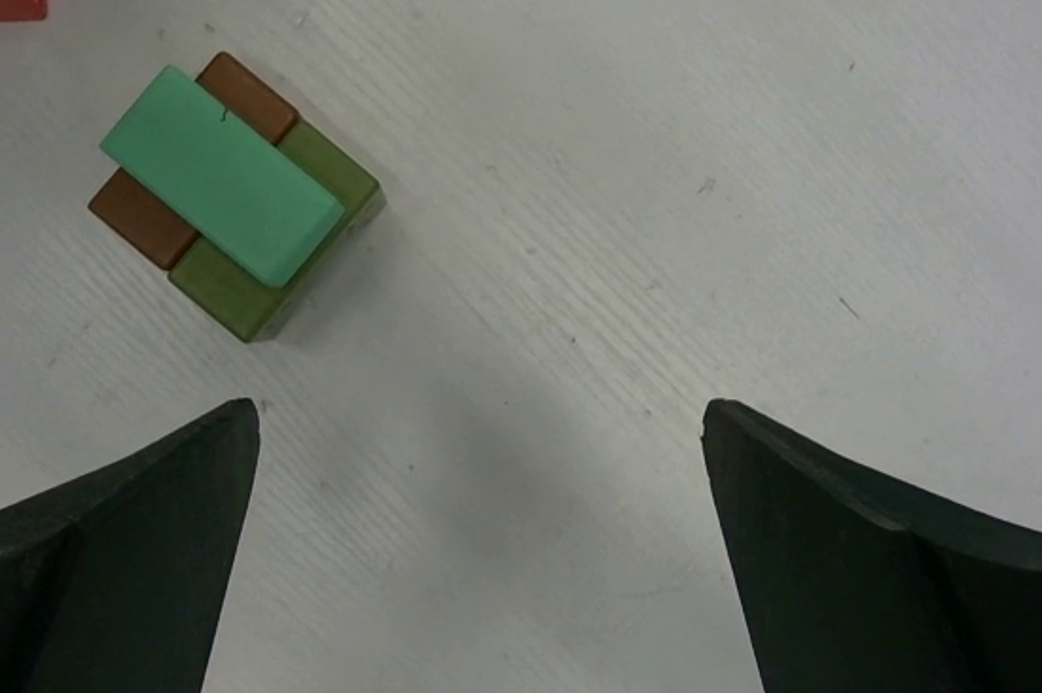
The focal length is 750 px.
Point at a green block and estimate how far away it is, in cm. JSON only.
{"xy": [222, 177], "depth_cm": 19.6}
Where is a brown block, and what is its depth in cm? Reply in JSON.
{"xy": [125, 205], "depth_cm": 20.7}
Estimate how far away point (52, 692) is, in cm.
7.8
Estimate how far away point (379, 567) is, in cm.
23.6
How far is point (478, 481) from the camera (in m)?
0.24
